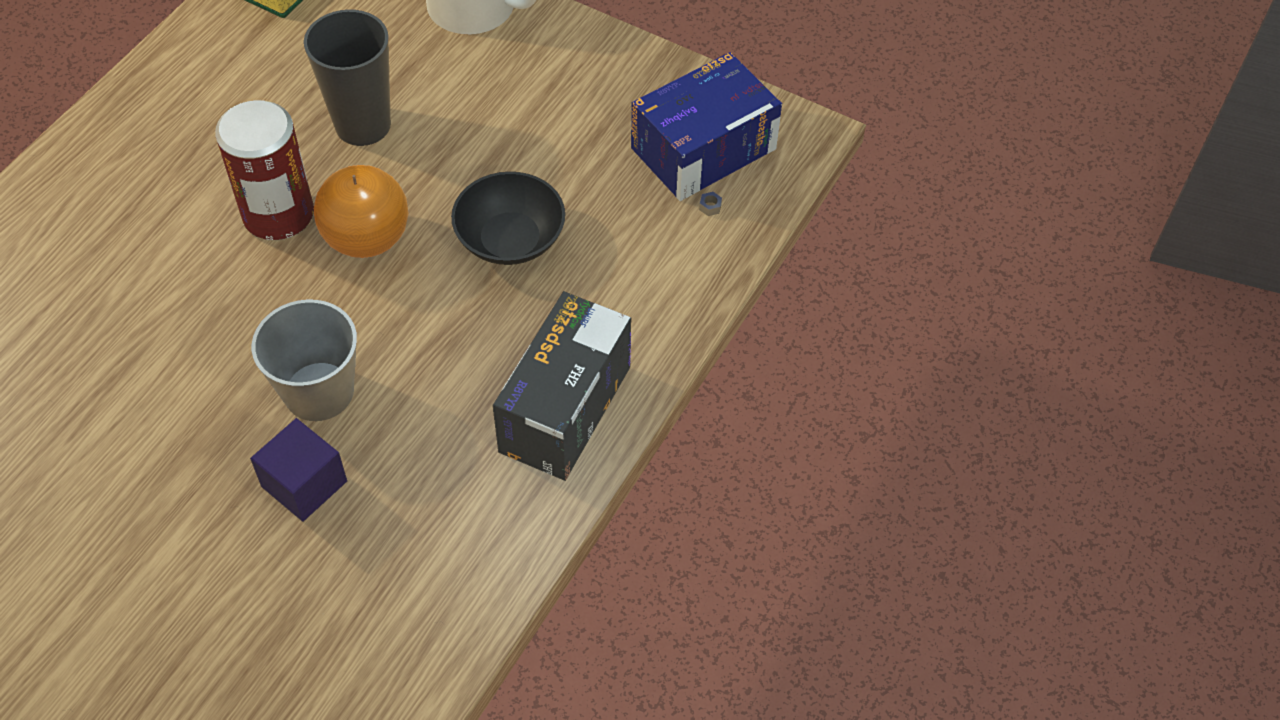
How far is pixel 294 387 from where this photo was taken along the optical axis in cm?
123.0

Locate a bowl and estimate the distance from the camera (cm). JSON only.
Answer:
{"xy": [508, 217], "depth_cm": 141.6}

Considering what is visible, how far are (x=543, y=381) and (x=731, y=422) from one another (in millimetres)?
1179

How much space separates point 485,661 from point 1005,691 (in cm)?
118.0

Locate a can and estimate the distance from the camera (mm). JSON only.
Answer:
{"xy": [265, 169], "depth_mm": 1317}

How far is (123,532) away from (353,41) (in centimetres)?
50.1

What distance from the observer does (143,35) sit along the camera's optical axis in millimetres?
2829

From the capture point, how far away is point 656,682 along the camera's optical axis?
214.8 centimetres

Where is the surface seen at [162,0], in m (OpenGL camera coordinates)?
(-0.897, 0.675, -2.880)

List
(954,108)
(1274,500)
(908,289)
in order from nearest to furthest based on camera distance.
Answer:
1. (1274,500)
2. (908,289)
3. (954,108)

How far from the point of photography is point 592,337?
125.5 cm

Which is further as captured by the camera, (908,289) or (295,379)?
(908,289)

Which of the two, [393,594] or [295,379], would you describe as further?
[295,379]

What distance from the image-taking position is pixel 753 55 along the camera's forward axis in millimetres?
2825

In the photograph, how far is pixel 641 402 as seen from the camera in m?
1.31

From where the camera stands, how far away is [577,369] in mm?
1238

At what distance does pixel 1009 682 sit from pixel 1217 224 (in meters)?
0.84

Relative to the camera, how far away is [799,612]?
221.1cm

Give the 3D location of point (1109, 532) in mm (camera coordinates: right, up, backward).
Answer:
(701, -258, -2290)
